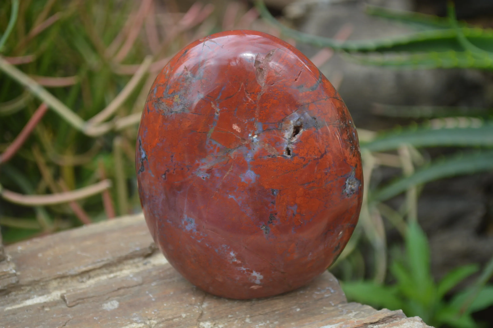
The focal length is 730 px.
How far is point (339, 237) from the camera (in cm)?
36.4
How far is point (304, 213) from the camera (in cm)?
34.7
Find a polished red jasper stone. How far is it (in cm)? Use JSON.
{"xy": [248, 166], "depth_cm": 34.2}
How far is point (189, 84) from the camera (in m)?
0.350
